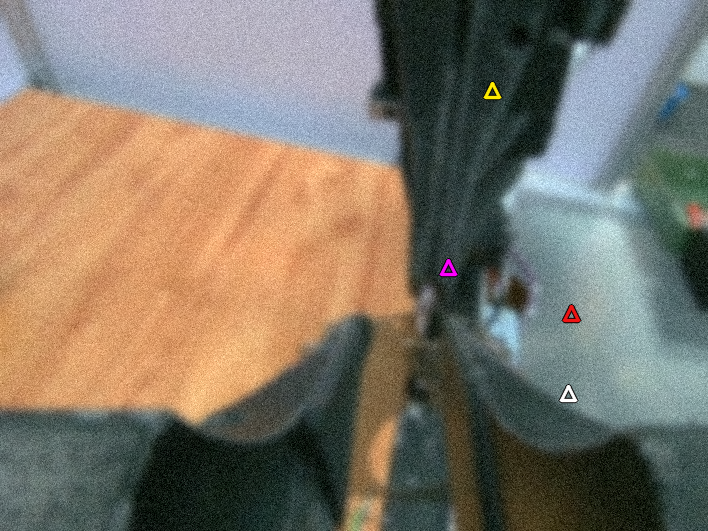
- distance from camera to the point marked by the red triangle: 61.4 cm
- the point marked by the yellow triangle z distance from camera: 13.8 cm
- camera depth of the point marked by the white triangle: 53.1 cm
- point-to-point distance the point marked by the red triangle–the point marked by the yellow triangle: 55.1 cm
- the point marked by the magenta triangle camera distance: 14.7 cm
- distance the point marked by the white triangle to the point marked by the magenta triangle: 46.6 cm
